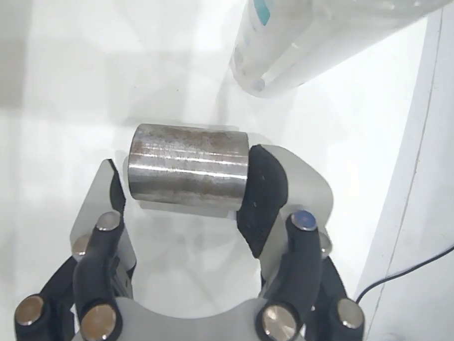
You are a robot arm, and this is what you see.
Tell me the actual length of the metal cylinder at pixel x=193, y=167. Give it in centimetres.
That's around 5.3 centimetres.

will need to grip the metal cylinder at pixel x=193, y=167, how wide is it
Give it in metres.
roughly 0.036 metres

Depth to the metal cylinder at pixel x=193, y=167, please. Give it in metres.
Looks like 0.106 metres.

